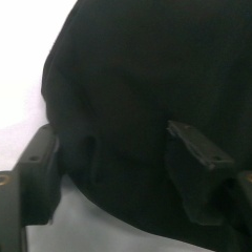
Q: farther from camera: pixel (x=228, y=66) or pixel (x=114, y=215)?
A: pixel (x=228, y=66)
Q: camera to the black garment seen at (x=187, y=79) distance pls
Roughly is fine. Say it as you would aloud.
A: one hundred eleven millimetres
Q: Compared to pixel (x=159, y=139), how much farther from the lens is pixel (x=62, y=21)? Roughly is fine. Say it as you would aloud.
A: twenty-one millimetres
Q: From this vantage point, how far off is pixel (x=30, y=154)? Roughly is fine. Say it as you would aloud.
A: sixty-nine millimetres
Q: Depth order question: does pixel (x=80, y=211) come after pixel (x=219, y=169) going away from the camera?
A: yes
Q: how far is it the black garment seen at (x=187, y=79) to pixel (x=62, y=21)
Roughly is fine. Say it as you would aloud.
A: seventy-three millimetres
